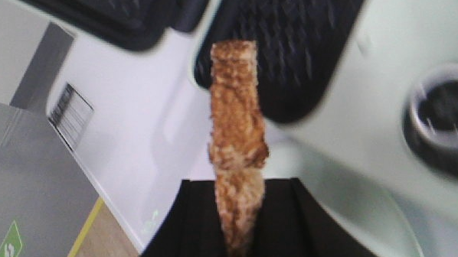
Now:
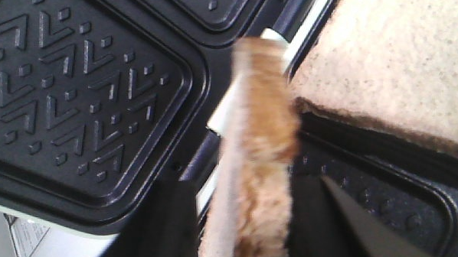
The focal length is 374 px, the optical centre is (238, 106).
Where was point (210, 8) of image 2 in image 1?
out of view
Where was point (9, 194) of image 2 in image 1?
[68, 17]
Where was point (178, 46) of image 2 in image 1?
out of view
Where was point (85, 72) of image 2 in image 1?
out of view
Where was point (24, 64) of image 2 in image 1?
out of view
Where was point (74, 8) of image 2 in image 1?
out of view
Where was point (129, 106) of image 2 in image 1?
out of view
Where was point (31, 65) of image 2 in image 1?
out of view
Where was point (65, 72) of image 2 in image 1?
out of view
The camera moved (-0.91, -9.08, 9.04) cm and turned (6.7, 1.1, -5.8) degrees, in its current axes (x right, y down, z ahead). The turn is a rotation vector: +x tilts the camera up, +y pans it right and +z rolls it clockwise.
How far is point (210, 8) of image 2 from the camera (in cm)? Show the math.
In image 1: out of view, so can't triangulate
Estimated depth ≈ 23.4 cm
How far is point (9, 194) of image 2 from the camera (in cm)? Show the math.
In image 1: (68, 17)
Lens distortion: small
Without the rotation = (68, 17) rotated by (-6.7, -1.1, 5.8) degrees = (71, 45)
Parallax in y = 45 - 194 = -149 px
Pixels from centre = 45 - 106 = -61 px
Depth = (focal length * move down - pixels from centre * move ahead) / parallax = (374 * (-9.08) - (-61) * 9.04) / (-149) = (-3395.92 - (-551.44)) / (-149) = -2844.48 / (-149) = 19.1 cm
